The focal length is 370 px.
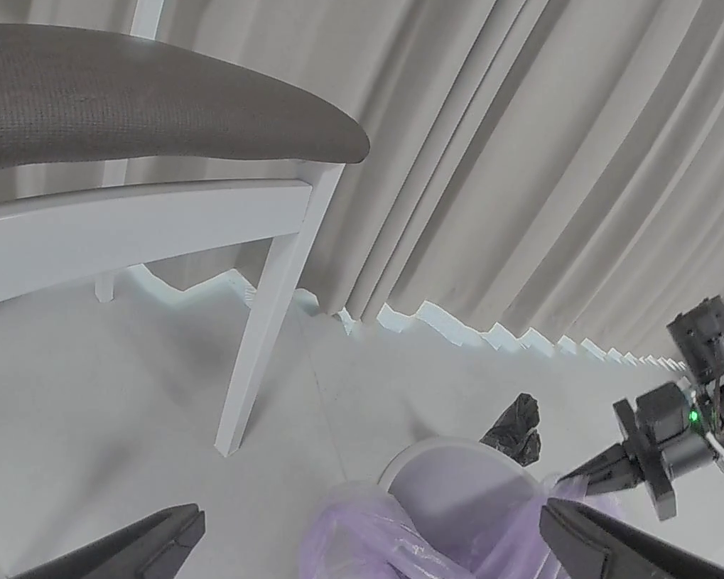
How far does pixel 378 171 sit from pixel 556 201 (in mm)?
482

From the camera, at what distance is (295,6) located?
0.496 m

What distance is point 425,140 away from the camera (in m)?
0.640

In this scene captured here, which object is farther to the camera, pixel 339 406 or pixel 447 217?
pixel 447 217

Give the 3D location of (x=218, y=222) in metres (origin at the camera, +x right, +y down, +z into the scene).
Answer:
(-0.088, -0.042, 0.219)

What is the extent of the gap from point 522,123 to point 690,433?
2.234 feet

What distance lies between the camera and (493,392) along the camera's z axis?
87.8cm

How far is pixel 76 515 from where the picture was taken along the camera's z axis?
30.8cm

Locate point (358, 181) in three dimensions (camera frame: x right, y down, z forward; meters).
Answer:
(-0.007, -0.210, 0.709)

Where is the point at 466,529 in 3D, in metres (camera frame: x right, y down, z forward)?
(0.123, 0.277, 0.365)

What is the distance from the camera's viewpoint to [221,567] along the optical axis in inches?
13.41

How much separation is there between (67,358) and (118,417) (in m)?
0.138

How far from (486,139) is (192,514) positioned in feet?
2.669

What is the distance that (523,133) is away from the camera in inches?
28.88

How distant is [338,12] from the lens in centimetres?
52.6

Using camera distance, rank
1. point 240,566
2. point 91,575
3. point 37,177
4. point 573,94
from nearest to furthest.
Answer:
point 91,575 → point 240,566 → point 37,177 → point 573,94

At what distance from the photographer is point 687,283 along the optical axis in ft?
4.315

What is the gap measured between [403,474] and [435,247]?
62.0cm

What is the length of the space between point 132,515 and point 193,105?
0.444 m

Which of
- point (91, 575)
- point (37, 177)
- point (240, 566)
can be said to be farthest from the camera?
point (37, 177)

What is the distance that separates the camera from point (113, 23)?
416mm

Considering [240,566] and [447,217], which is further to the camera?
[447,217]

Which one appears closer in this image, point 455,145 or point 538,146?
point 455,145
